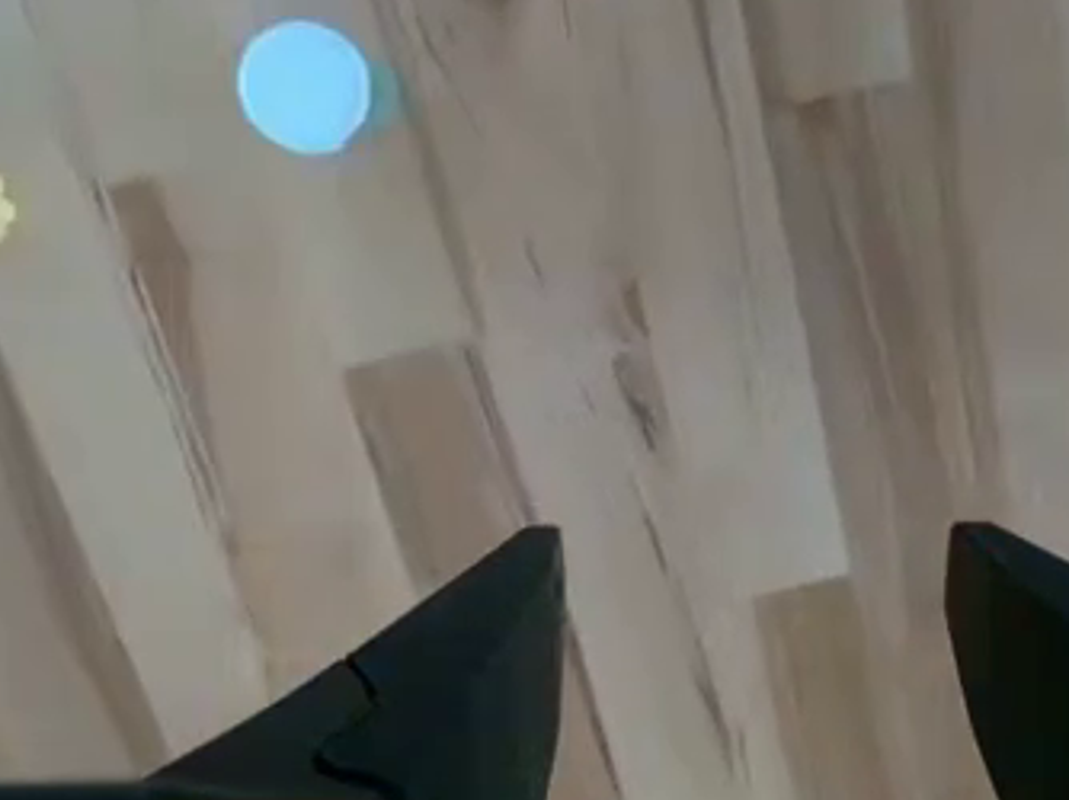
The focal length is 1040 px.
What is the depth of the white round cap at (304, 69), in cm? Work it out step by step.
Physical size: about 2.7 cm
Edge pixels: (304, 20), (304, 152)
Apparent size = 152 - 20 = 132 px
Distance = focal length * physical size / apparent size = 1040 * 2.7 / 132 = 21.3 cm
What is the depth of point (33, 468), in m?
0.29
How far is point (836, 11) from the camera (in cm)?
28.2
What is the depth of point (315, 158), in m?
0.28
